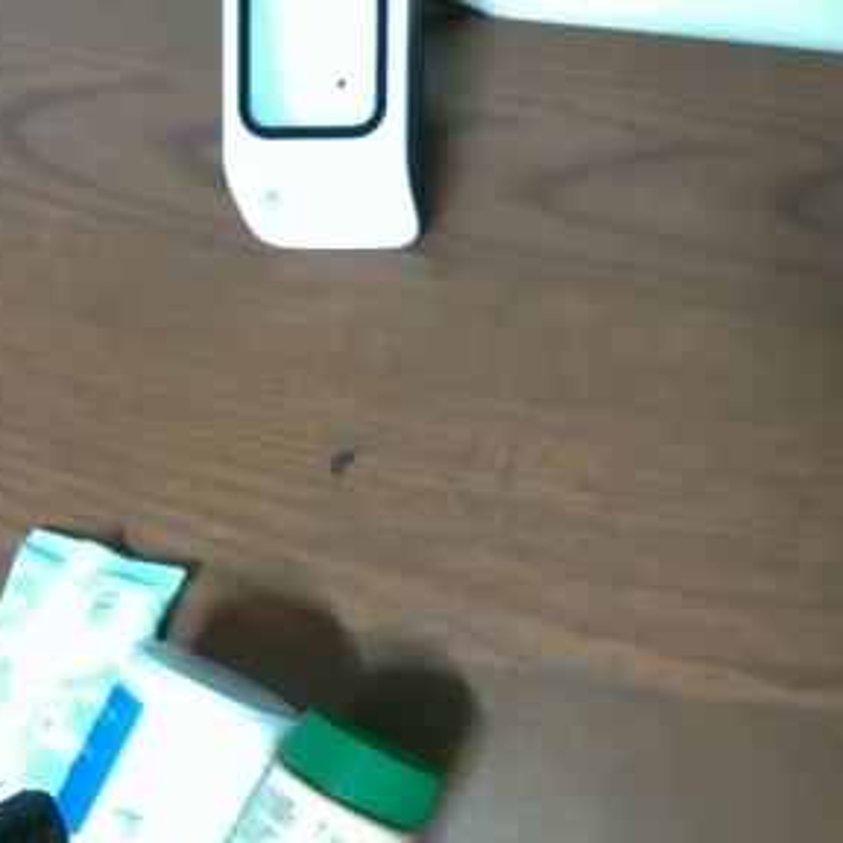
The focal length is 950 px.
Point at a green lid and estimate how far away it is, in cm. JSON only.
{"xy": [338, 756], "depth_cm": 37.7}
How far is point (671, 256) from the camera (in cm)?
48.3
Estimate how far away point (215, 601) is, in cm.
46.0
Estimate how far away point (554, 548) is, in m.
0.452
